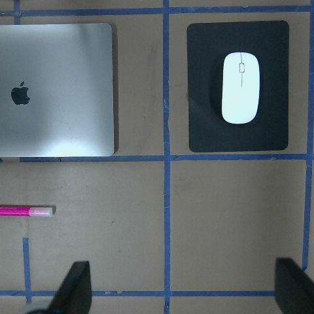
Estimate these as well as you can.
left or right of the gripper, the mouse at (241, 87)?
Right.
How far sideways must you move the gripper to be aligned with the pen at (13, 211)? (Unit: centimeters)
25.9 centimeters left.
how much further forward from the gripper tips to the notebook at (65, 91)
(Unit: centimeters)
35.5 centimeters.
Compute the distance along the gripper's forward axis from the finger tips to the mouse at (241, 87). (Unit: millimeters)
337 millimeters.
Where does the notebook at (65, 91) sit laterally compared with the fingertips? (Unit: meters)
0.165 meters left.
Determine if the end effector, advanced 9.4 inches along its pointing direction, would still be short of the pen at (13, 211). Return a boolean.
True
